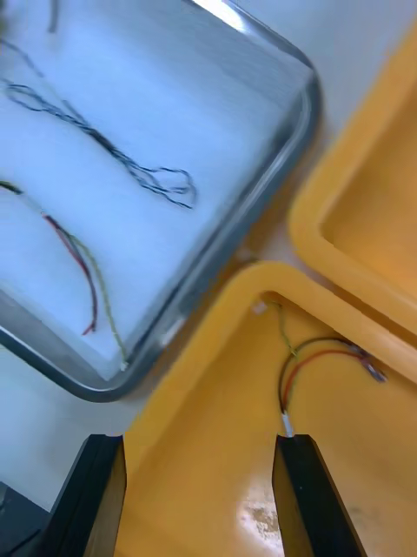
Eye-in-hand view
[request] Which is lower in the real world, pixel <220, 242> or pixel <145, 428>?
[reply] pixel <220, 242>
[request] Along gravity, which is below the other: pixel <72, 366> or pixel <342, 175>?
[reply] pixel <72, 366>
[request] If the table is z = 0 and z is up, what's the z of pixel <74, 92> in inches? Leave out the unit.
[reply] 0.0
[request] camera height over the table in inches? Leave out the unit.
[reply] 9.3
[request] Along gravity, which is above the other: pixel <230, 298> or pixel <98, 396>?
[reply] pixel <230, 298>
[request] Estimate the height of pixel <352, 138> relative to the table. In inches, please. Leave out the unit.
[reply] 2.4
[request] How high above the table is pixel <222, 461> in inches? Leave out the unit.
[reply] 0.0
